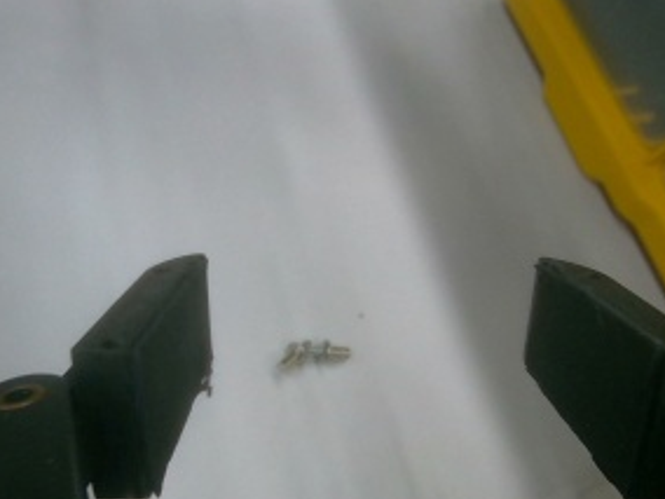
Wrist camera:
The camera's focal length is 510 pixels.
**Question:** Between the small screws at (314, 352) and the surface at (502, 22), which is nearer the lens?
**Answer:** the small screws at (314, 352)

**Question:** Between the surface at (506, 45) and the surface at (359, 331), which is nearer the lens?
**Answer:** the surface at (359, 331)

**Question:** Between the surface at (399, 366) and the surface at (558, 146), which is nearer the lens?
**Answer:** the surface at (399, 366)

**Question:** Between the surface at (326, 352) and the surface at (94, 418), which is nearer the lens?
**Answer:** the surface at (94, 418)

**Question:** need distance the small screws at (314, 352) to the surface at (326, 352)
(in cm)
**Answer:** 0.4 centimetres

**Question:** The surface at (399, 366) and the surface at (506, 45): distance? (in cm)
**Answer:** 18.6 centimetres

